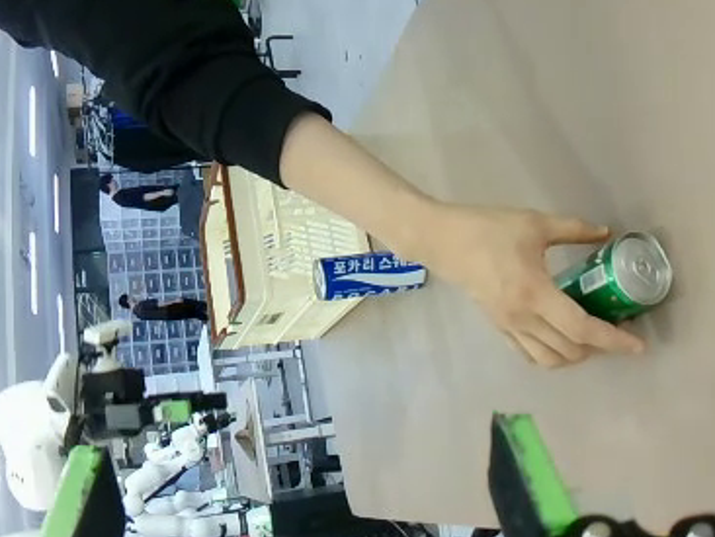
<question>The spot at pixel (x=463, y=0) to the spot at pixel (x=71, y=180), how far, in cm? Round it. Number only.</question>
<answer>546</answer>
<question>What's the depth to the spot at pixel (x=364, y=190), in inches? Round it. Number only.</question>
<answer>22</answer>
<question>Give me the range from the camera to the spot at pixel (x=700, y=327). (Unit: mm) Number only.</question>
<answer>445</answer>
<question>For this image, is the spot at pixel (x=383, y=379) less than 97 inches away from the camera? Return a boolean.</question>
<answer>true</answer>
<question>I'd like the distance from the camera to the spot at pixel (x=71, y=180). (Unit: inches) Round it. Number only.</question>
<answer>217</answer>
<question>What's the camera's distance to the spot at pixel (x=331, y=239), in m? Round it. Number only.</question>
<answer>1.04</answer>
